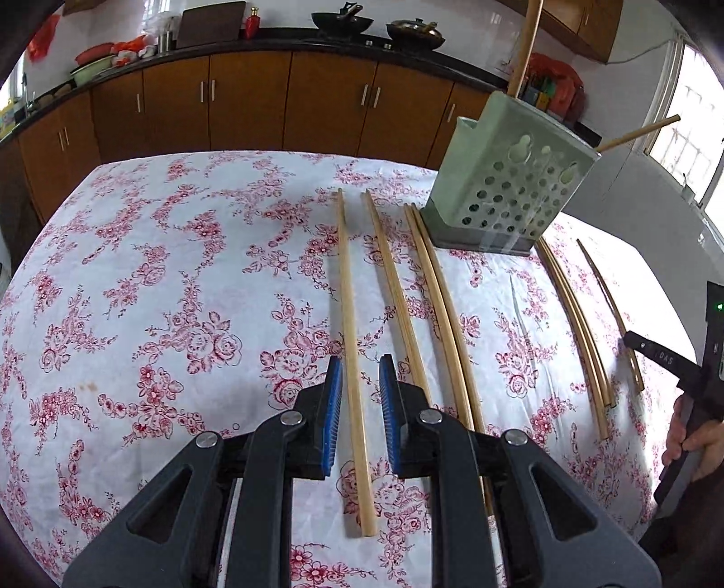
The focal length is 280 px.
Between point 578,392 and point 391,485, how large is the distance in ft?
0.567

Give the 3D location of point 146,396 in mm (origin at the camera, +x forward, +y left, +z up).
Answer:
(109, 115, -55)

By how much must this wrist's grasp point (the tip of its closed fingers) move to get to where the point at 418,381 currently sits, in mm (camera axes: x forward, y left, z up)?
(18, -32, -14)

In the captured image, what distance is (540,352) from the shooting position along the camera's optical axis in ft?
0.602

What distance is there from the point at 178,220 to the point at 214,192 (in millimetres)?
47

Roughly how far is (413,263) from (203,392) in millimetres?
171

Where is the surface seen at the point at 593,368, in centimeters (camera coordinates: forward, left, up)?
(17.8, -20.7, -6.6)

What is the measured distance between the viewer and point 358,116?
3.669 feet

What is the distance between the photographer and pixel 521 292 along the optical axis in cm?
22.3

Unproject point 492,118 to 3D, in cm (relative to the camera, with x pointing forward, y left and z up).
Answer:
(14.5, -8.8, 11.8)

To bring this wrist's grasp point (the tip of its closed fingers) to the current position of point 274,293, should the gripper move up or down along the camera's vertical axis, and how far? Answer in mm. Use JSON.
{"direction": "up", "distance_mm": 35}

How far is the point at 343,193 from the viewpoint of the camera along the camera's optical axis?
0.256 metres

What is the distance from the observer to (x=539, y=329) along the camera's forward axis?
0.650 feet

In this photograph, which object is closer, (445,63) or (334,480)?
(334,480)

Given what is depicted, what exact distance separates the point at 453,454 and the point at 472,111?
152.7 cm

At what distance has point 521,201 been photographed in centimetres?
20.5

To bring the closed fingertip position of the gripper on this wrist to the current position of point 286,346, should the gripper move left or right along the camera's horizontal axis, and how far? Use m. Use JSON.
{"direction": "left", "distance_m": 0.042}

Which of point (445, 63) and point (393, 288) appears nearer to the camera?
point (393, 288)

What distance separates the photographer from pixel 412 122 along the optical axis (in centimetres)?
116.7

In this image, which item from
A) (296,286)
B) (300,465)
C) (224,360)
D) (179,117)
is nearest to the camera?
(300,465)

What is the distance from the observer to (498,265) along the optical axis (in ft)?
0.792

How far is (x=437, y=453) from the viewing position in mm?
64

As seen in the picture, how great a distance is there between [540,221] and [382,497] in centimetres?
26.6

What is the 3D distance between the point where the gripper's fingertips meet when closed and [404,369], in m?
0.037

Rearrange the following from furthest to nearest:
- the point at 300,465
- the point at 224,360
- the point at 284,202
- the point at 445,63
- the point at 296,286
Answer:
1. the point at 445,63
2. the point at 284,202
3. the point at 296,286
4. the point at 224,360
5. the point at 300,465

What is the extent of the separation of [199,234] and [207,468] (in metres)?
0.185

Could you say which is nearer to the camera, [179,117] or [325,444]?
[325,444]
